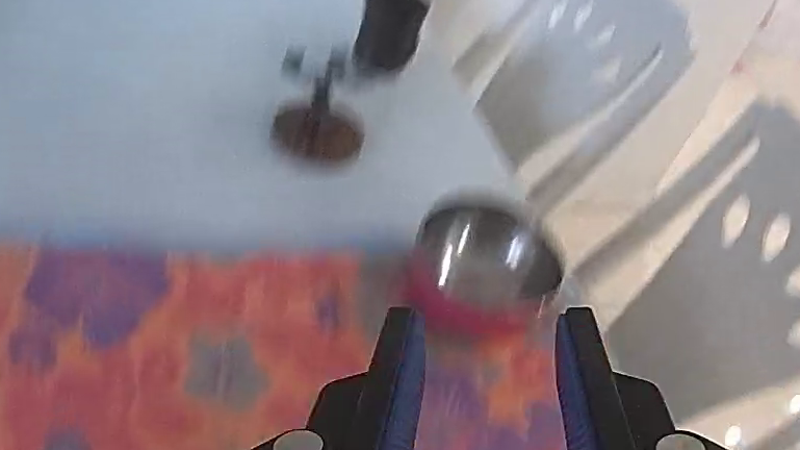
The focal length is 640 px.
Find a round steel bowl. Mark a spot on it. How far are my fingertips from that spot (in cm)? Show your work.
Where the fingertips would meet: pixel (484, 329), depth: about 13.1 cm
Round steel bowl: pixel (483, 268), depth: about 51.4 cm
Forward = object depth - fingertip depth = 51.4 - 13.1 = 38.3 cm
Right of the fingertips: about -0.2 cm
Down from the fingertips: about 5.1 cm
Straight-line distance = sqrt(forward^2 + right^2 + down^2) = sqrt(38.3^2 + (-0.2)^2 + 5.1^2) = 38.6 cm
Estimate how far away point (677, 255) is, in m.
0.784
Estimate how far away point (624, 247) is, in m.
0.847
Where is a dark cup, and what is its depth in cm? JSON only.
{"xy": [396, 14], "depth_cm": 69.1}
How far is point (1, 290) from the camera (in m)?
0.352
